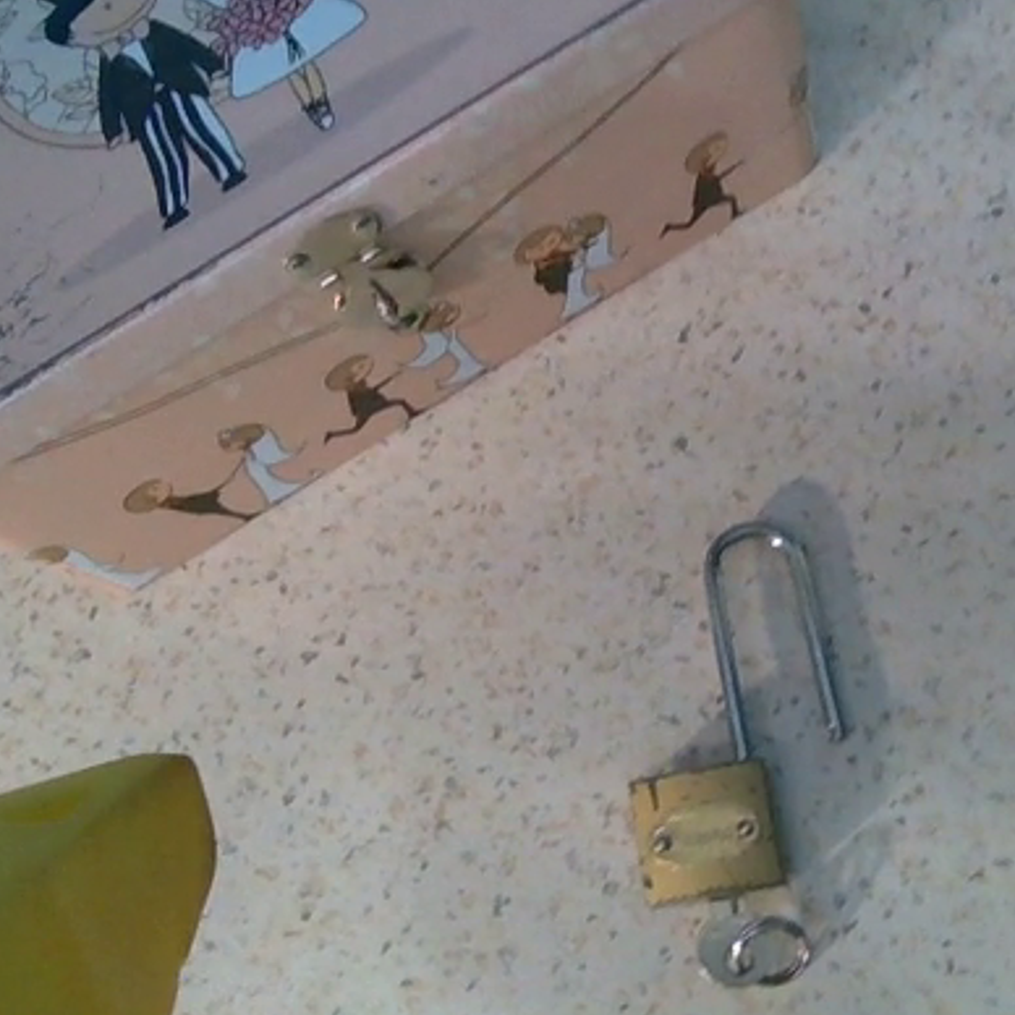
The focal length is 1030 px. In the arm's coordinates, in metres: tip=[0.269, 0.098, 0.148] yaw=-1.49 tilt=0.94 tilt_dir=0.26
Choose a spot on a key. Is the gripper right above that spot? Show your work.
Key: at (754, 943)
Spot straight below the gripper: (822, 877)
Gap right in the image ≈ -0.015 m
Gap up in the image ≈ -0.013 m
Image right, in the arm's axes = (cos(yaw), sin(yaw)) = (cos(-1.49), sin(-1.49)) = (0.081, -0.997)
Image up, in the arm's axes = (-sin(yaw), cos(yaw)) = (0.997, 0.081)
Move = gap right * image right + gap up * image up = -0.015 * (0.081, -0.997) + (-0.013) * (0.997, 0.081) = (-0.014, 0.014) m
Goal = tip + move = (0.269, 0.098) + (-0.014, 0.014) = (0.255, 0.112) m
Distance to move = sqrt((-0.014)^2 + 0.014^2) = 0.01980 m
Lined up (within 0.02 m)? 0.01980 < 0.02, so yes
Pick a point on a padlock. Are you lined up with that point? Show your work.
Padlock: at (707, 830)
Spot straight below the gripper: (822, 877)
Gap right in the image ≈ -0.022 m
Gap up in the image ≈ 0.009 m
Image right, in the arm's axes = (cos(yaw), sin(yaw)) = (cos(-1.49), sin(-1.49)) = (0.081, -0.997)
Image up, in the arm's axes = (-sin(yaw), cos(yaw)) = (0.997, 0.081)
Move = gap right * image right + gap up * image up = -0.022 * (0.081, -0.997) + 0.009 * (0.997, 0.081) = (0.007, 0.023) m
Goal = tip + move = (0.269, 0.098) + (0.007, 0.023) = (0.276, 0.121) m
Distance to move = sqrt(0.007^2 + 0.023^2) = 0.024 m
Lined up (within 0.02 m)? 0.024 >= 0.02, so no
